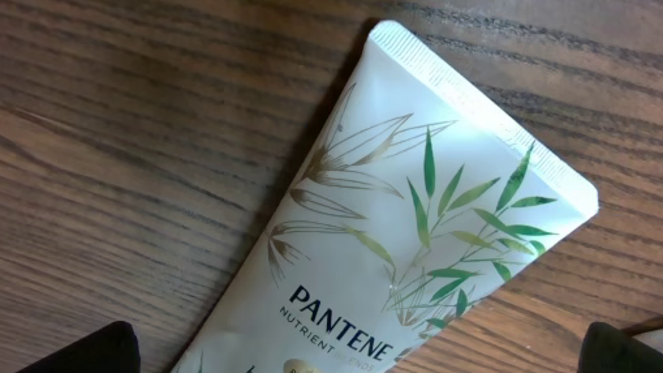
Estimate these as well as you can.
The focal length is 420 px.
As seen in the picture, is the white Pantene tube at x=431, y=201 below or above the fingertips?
above
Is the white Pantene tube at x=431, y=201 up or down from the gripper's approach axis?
up
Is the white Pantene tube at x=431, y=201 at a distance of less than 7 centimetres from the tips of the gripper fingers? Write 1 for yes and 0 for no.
1
